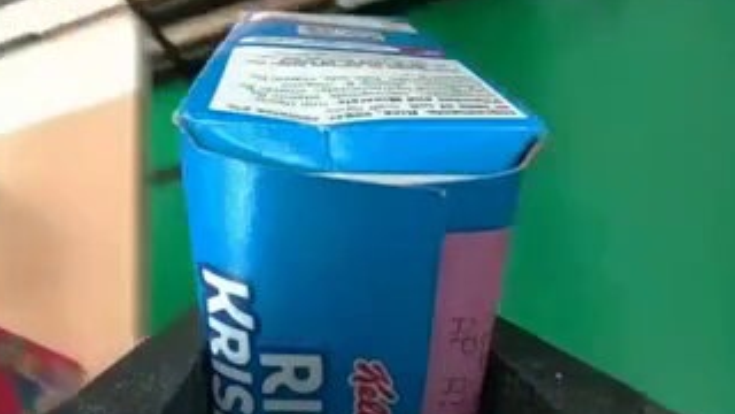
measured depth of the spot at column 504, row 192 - 8 centimetres.
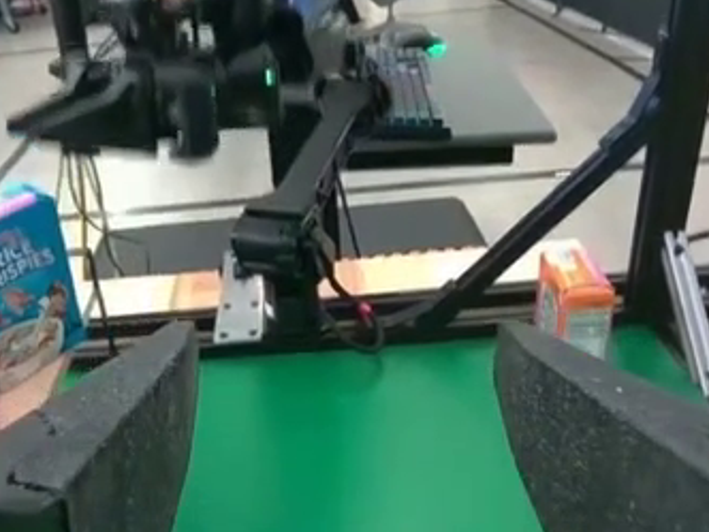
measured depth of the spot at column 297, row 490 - 56 centimetres.
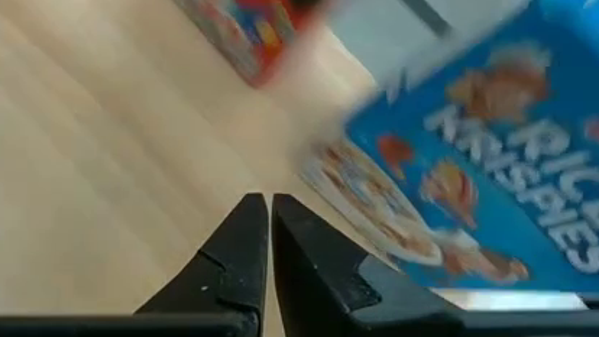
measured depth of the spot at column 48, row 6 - 17 centimetres.
